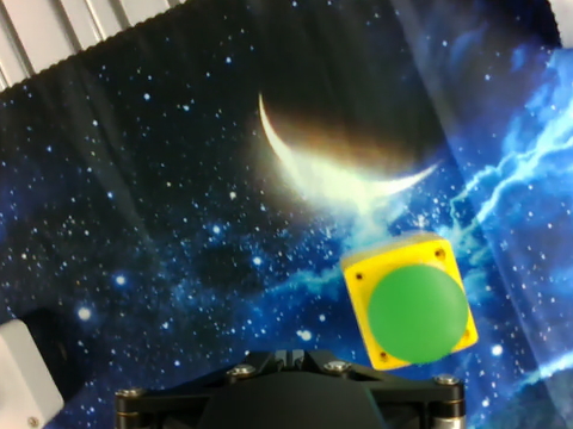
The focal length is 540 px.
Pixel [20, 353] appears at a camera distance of 36.1 centimeters.
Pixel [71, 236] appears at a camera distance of 41.1 centimeters.
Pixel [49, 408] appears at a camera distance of 36.4 centimeters.
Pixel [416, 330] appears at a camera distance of 32.1 centimeters.
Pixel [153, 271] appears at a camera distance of 41.2 centimeters.
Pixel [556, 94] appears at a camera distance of 39.0 centimeters.
